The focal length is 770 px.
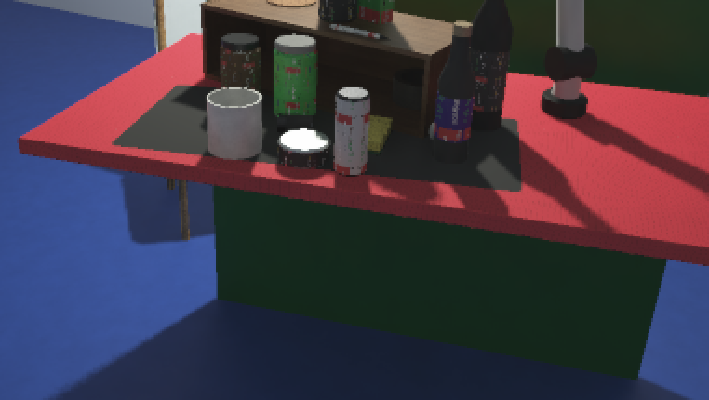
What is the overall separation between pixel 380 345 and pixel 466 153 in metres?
1.06

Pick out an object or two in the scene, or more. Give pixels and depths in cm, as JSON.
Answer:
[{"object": "can", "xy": [304, 149], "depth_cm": 121.2}, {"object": "bottle", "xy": [490, 53], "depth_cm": 131.7}]

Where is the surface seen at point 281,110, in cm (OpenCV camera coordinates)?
(-13.2, -16.4, 138.3)

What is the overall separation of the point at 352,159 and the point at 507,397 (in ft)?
3.62

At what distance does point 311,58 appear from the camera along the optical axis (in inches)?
52.88

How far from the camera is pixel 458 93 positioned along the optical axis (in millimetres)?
1206

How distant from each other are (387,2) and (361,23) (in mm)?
62

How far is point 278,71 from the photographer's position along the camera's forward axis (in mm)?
1353

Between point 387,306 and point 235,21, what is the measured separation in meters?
0.98

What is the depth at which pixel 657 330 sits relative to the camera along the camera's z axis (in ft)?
7.58

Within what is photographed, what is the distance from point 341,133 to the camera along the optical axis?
117.7 cm

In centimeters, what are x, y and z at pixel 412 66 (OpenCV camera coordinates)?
(11.6, -27.4, 153.5)

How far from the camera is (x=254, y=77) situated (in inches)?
55.95

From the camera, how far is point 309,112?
54.80 inches

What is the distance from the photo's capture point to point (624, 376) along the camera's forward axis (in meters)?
2.12
